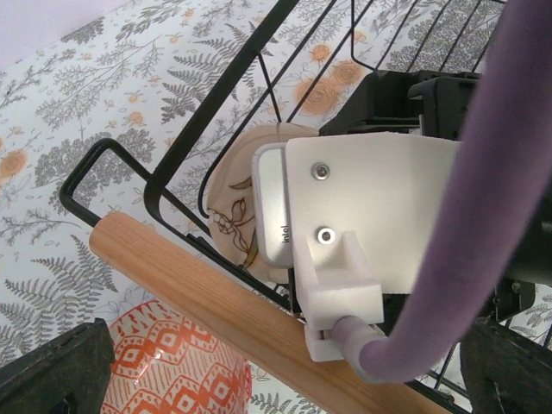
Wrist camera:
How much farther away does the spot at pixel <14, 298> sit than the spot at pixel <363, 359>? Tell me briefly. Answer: 26 centimetres.
